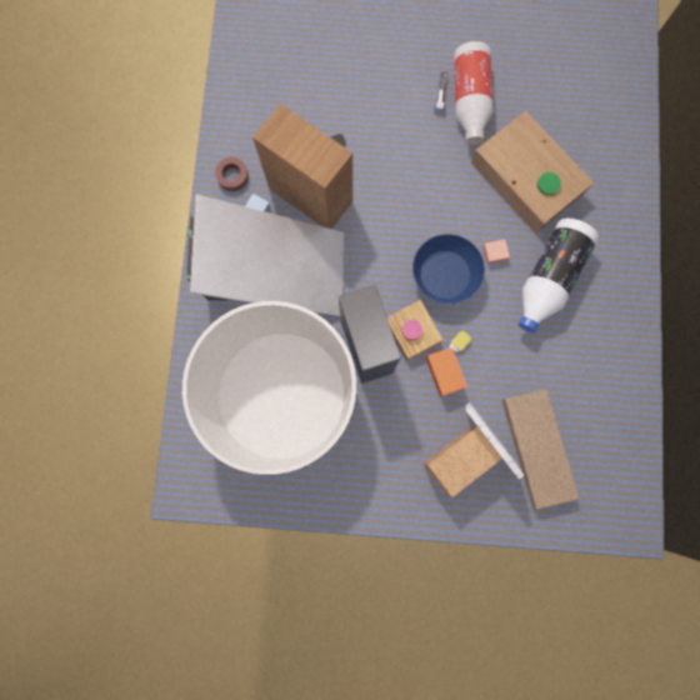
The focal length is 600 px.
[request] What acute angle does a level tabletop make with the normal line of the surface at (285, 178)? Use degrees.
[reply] 0
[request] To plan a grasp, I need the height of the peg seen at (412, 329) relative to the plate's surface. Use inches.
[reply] 0.5
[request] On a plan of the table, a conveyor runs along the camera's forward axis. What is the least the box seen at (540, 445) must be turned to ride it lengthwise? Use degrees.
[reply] 12
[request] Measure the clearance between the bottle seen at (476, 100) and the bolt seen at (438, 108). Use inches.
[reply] 0.6
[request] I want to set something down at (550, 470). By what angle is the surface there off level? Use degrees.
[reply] 0
